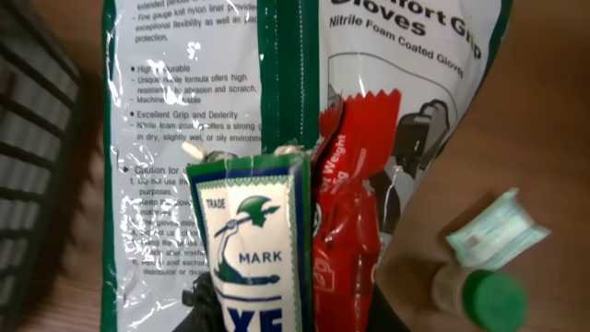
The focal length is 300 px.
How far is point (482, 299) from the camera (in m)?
0.326
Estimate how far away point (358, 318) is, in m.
0.062
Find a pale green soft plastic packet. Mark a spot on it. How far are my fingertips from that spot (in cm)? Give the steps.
Where the fingertips would meet: at (292, 272), depth ≈ 9.5 cm
Pale green soft plastic packet: at (502, 231), depth ≈ 40.2 cm
Forward = object depth - fingertip depth = 40.2 - 9.5 = 30.7 cm
Right of the fingertips ≈ 28.2 cm
Down from the fingertips ≈ 5.3 cm
Distance = √(forward² + right² + down²) = √(30.7² + 28.2² + 5.3²) = 42.0 cm
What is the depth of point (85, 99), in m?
0.380
